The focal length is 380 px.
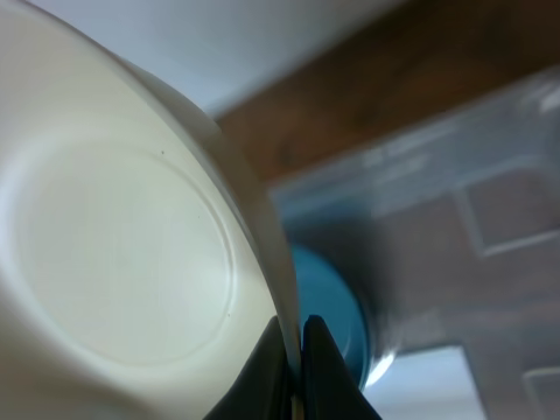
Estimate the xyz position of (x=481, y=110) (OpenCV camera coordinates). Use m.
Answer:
(0.191, -0.095, 0.350)

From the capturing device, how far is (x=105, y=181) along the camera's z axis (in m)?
0.133

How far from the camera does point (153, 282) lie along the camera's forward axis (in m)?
0.141

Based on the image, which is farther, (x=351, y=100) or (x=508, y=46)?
(x=351, y=100)

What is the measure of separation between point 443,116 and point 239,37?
0.215 metres

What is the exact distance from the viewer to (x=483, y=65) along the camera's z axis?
354 mm

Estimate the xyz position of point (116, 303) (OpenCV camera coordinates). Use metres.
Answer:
(-0.063, 0.036, 0.147)

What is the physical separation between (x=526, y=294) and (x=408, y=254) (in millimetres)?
103

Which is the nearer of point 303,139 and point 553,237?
point 553,237

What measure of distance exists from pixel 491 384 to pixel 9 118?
38.1 centimetres

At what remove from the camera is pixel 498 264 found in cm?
32.7

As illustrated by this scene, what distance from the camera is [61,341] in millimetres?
157

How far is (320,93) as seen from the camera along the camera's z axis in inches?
17.41

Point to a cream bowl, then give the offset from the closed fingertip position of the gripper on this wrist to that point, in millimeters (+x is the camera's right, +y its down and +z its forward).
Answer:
(98, 244), offset (-70, -22, 46)

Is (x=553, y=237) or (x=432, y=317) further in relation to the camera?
(x=432, y=317)

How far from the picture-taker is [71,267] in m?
0.147

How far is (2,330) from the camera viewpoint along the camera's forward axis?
0.152 meters

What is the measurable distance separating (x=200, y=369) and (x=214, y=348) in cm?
1.1
